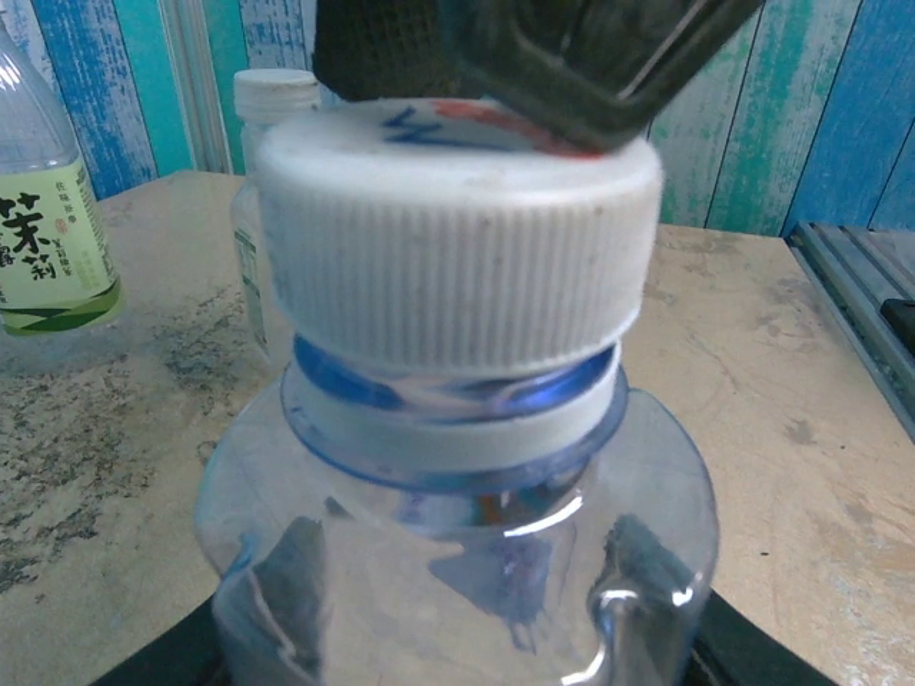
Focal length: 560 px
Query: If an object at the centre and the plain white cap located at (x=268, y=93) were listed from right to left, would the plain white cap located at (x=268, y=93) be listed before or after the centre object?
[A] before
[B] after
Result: B
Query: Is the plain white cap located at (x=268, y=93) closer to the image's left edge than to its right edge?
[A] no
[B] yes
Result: B
